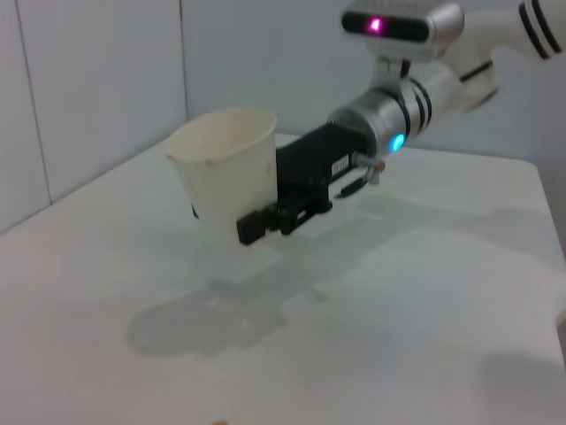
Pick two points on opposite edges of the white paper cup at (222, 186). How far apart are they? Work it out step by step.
Actual size: about 8.9 cm
Opposite edges: (221, 111), (223, 236)
Apparent size = sqrt((223 - 221)^2 + (236 - 111)^2) = 125 px
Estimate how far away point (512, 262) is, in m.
0.57
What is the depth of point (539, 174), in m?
0.86
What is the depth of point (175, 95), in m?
0.92
